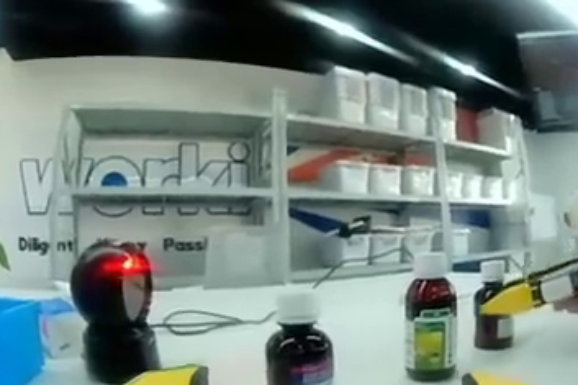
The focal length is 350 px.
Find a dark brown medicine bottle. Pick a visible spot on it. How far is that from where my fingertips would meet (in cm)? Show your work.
Where the fingertips would meet: at (315, 366), depth ≈ 12.4 cm
Dark brown medicine bottle: at (300, 354), depth ≈ 21.4 cm
Ahead = object depth - fingertip depth = 21.4 - 12.4 = 9.0 cm
Right of the fingertips ≈ -1.2 cm
Down from the fingertips ≈ 2.8 cm
Straight-line distance = sqrt(ahead^2 + right^2 + down^2) = sqrt(9.0^2 + (-1.2)^2 + 2.8^2) = 9.5 cm
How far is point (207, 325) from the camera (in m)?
0.547
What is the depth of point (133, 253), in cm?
30.3
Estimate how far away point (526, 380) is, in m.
0.243
